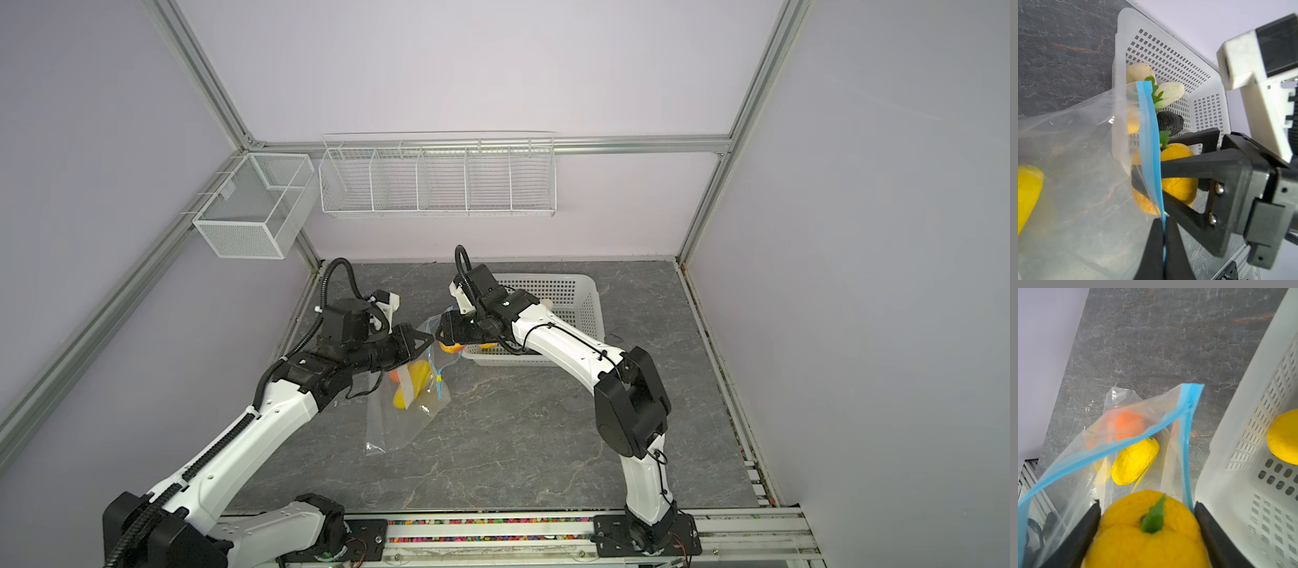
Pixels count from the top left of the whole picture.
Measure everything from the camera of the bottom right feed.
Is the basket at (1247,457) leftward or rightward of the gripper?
right
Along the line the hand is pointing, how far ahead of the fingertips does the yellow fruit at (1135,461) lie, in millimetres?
121 mm
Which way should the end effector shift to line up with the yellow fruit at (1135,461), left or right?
left
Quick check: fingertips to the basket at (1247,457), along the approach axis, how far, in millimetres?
81 mm
